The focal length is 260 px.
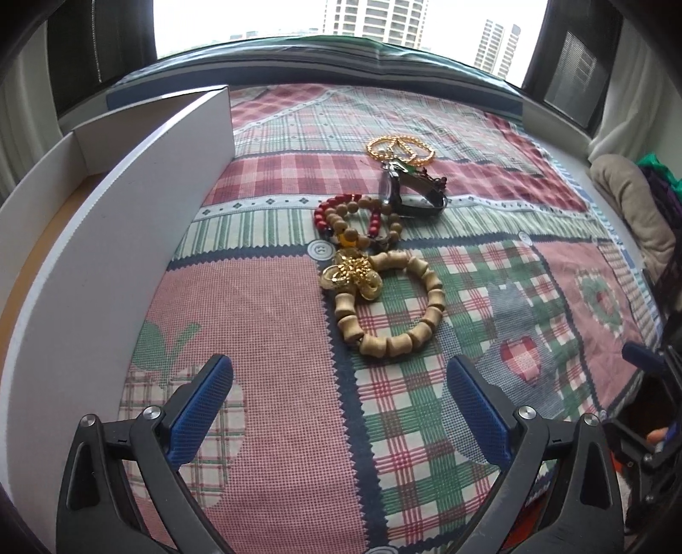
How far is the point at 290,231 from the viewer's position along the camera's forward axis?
0.740 feet

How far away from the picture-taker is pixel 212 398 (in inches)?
3.46

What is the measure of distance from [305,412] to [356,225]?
0.166 meters

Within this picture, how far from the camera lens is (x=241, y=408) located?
0.140 meters

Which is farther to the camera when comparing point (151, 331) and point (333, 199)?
point (333, 199)

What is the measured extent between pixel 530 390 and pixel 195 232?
32.0 centimetres

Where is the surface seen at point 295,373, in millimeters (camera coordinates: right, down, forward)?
(-28, 58, 159)

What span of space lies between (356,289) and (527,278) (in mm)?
186

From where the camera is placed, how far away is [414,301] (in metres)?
0.199

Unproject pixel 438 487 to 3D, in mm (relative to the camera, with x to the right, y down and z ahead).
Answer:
(60, 124, 115)

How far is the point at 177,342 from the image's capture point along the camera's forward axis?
0.156 meters

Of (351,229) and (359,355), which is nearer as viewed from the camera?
(359,355)

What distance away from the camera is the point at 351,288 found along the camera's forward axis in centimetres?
18.7

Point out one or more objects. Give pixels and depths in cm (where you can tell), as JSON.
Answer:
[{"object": "round-bead wooden bracelet", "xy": [367, 226]}, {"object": "gold flower ornament", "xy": [354, 275], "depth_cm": 18.9}, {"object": "black bangle", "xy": [420, 192]}, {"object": "red bead bracelet", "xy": [328, 213]}, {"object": "white open box", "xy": [128, 205], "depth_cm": 12.7}, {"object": "beige cushion", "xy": [631, 200]}]

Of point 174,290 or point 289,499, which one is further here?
point 174,290

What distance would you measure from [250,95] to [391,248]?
1.584 ft

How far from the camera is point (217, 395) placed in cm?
9.2

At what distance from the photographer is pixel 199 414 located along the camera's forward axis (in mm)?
75
